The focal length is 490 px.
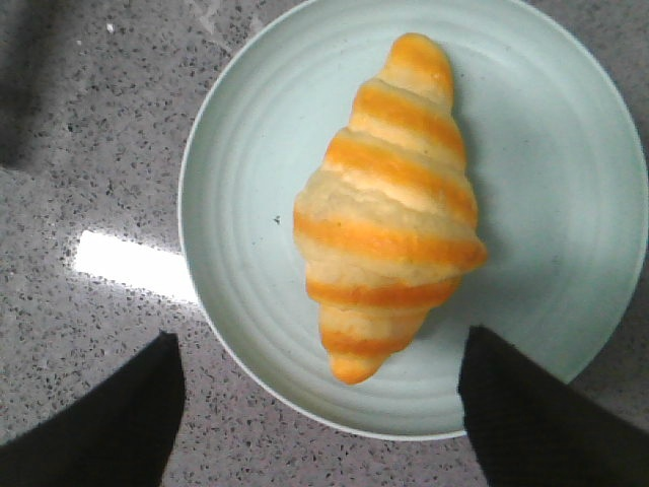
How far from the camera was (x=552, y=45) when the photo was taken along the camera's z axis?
0.685 feet

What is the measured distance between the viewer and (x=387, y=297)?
0.648 ft

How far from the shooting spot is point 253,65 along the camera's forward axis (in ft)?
0.746

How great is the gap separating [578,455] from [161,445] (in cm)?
7.4

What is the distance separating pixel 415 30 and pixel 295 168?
0.272 ft

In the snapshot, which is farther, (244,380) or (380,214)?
(244,380)

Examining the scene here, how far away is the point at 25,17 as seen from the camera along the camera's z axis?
0.259 m

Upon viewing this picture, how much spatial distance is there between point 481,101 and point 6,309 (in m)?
0.256

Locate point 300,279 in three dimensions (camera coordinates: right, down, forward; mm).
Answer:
(-13, 23, 238)

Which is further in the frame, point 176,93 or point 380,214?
point 176,93

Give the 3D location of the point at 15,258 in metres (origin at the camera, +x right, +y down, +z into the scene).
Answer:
(-0.160, 0.013, 0.256)

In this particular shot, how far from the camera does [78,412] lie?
0.081 m

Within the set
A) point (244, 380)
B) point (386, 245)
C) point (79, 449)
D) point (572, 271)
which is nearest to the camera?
point (79, 449)

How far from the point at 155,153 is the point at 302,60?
8.6 centimetres

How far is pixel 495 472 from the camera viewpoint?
99 millimetres

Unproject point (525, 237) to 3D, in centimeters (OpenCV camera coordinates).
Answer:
(8.9, 0.2, 22.5)

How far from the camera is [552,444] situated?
76 millimetres

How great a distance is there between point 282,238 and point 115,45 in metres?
0.131

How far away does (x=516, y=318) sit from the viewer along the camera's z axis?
0.224 meters

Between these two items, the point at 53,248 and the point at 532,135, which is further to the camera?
the point at 53,248

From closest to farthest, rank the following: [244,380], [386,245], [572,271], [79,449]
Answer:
1. [79,449]
2. [386,245]
3. [572,271]
4. [244,380]

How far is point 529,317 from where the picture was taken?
222 mm

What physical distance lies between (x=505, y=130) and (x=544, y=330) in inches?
3.56
